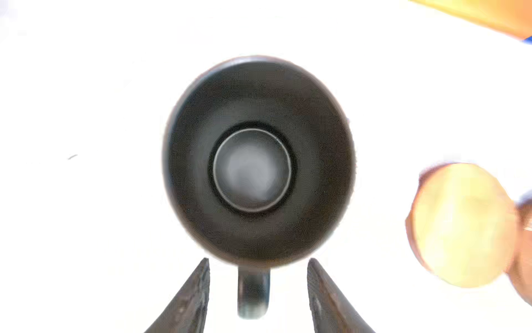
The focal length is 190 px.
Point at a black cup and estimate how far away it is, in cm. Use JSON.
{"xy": [252, 172], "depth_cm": 17.3}
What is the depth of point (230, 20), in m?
0.191
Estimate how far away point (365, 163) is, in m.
0.187
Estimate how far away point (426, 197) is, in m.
0.179
